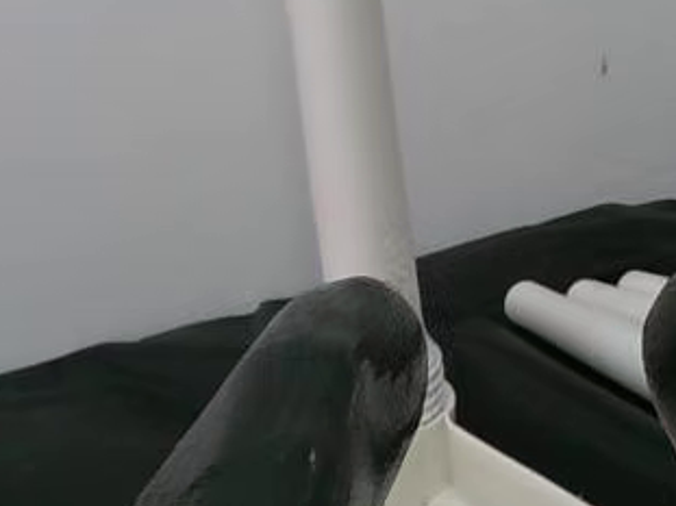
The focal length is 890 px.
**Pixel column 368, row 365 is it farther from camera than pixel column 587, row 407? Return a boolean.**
false

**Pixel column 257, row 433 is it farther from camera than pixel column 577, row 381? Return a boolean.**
false

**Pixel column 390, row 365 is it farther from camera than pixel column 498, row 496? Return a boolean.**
false

